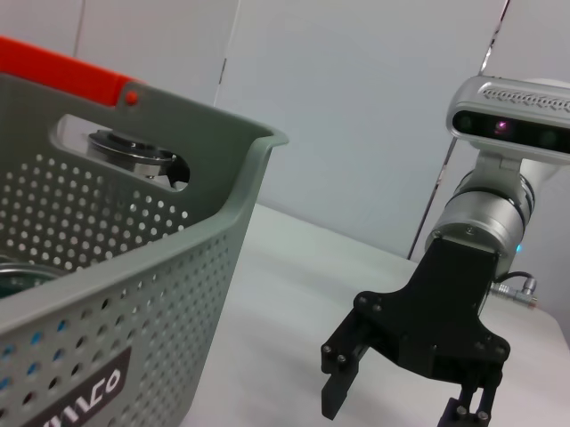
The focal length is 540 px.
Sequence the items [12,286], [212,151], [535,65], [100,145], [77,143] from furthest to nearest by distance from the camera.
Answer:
[535,65] → [77,143] → [100,145] → [212,151] → [12,286]

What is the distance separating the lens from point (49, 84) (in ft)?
1.247

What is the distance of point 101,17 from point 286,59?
0.294 meters

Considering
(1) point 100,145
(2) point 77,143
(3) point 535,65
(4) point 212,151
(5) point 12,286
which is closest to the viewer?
(5) point 12,286

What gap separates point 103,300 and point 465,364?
0.213 m

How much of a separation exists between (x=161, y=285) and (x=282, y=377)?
0.232 metres

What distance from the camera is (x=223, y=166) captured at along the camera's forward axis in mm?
347

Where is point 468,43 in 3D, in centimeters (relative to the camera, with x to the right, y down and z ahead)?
(26.7, -24.6, 77.1)

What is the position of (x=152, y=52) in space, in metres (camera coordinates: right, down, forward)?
(-0.199, -0.259, 0.858)

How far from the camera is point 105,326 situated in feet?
0.615

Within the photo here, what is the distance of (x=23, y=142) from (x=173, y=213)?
12.3cm

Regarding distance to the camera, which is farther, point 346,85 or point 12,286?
point 346,85

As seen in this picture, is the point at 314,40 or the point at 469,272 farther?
the point at 314,40

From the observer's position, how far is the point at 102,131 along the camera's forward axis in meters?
0.529

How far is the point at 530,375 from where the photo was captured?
56.4 centimetres

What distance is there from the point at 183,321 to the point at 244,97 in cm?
66.5

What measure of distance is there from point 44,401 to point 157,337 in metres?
0.069

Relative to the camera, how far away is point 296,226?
823 mm

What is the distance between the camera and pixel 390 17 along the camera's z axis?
79.4 centimetres

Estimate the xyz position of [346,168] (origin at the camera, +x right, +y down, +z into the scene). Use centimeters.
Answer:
(10.6, -7.7, 85.0)

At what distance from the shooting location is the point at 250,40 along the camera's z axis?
86.0cm

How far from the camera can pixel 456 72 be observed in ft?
2.564

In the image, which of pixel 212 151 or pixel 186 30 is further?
pixel 186 30
